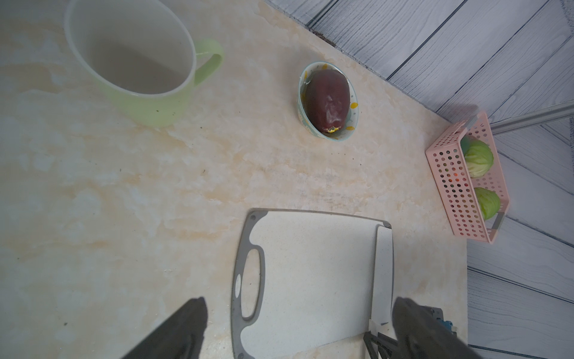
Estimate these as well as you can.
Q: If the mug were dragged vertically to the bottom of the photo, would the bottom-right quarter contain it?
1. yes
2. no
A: 2.
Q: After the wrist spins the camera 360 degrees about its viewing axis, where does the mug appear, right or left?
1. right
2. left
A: 2.
